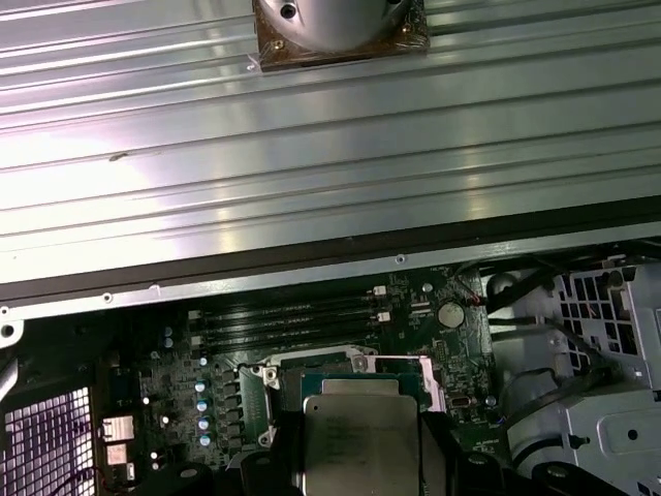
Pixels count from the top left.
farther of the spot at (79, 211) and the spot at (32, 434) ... spot at (79, 211)
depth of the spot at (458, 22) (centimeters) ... 39
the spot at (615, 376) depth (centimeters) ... 26
